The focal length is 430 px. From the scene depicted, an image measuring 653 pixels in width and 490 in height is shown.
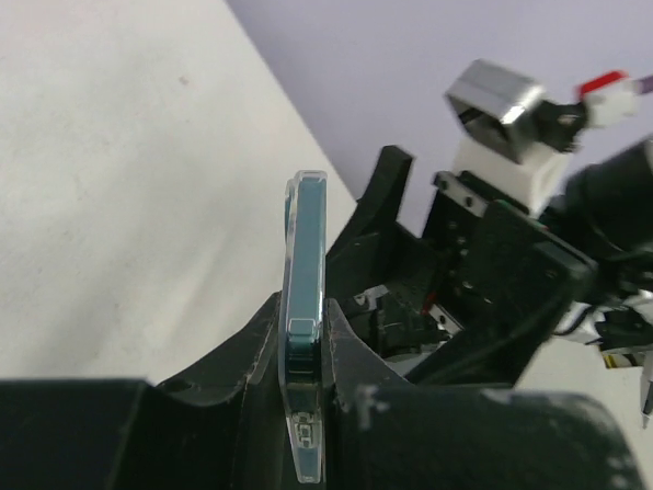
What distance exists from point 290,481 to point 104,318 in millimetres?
262

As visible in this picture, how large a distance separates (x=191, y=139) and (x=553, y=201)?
0.37 metres

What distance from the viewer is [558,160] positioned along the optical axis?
0.702ft

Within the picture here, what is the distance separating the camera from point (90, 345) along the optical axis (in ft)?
1.09

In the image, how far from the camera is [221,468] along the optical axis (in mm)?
57

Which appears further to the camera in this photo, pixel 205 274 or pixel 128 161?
pixel 205 274

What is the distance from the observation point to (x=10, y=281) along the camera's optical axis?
30.1cm

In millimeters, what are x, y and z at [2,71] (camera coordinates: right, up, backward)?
(-256, 137, -337)

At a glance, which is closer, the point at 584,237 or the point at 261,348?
the point at 261,348

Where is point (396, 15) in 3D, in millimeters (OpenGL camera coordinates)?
(97, 321, -610)

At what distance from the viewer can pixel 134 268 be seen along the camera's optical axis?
0.38m

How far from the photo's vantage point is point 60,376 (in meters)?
0.31

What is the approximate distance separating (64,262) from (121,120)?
156 millimetres

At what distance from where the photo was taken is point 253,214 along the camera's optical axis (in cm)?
53.5

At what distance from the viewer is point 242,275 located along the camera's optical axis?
49.0cm

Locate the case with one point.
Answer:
(304, 240)

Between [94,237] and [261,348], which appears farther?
[94,237]

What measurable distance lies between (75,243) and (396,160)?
10.46 inches

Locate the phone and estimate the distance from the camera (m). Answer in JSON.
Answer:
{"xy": [304, 318], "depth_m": 0.114}
